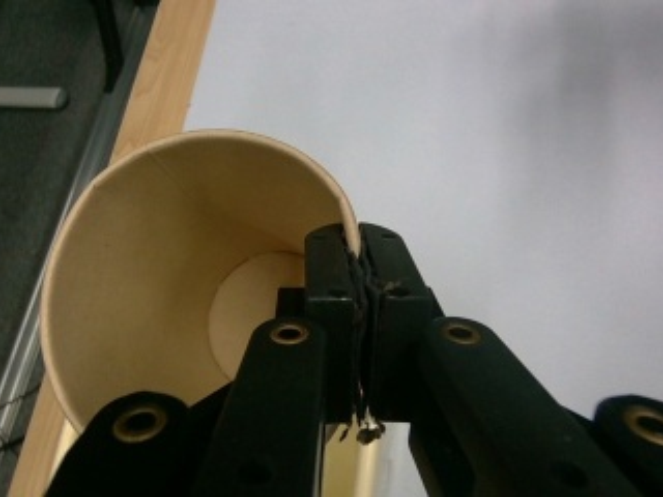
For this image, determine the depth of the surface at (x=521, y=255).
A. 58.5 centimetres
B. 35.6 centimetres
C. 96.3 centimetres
B
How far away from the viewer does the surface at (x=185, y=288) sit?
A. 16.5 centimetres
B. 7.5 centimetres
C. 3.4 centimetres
A
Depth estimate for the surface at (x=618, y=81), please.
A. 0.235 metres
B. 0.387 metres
B
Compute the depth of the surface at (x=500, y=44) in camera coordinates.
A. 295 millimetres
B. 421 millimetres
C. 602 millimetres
B
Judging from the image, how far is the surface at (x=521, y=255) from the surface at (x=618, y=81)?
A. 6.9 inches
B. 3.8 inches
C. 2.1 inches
A
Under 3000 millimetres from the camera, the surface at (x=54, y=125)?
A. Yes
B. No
A
